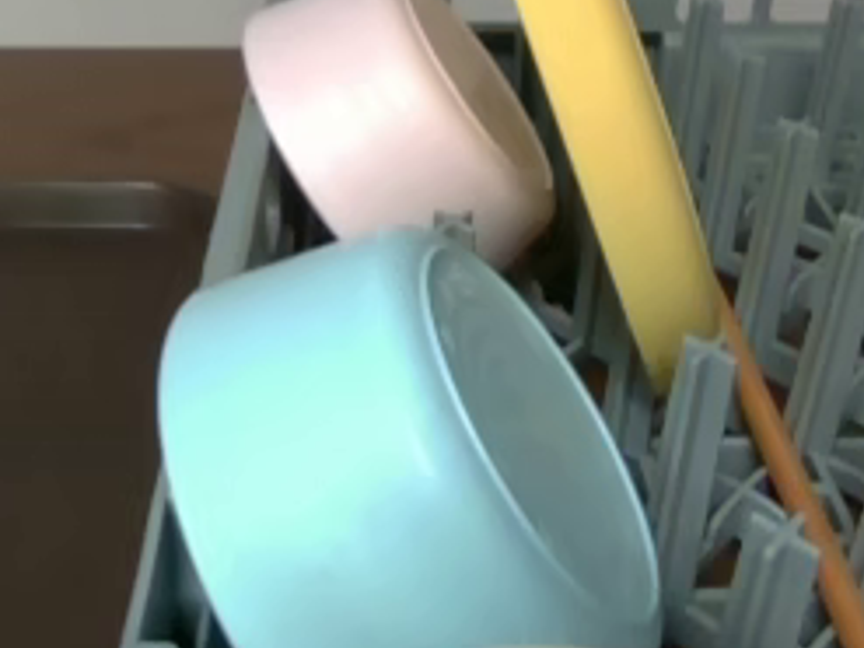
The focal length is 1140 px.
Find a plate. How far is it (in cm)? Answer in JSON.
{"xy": [578, 71], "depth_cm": 24.1}
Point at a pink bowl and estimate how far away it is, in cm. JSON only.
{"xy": [397, 106], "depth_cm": 31.8}
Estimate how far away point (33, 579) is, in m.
0.306
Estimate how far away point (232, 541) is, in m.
0.185
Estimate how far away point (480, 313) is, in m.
0.229
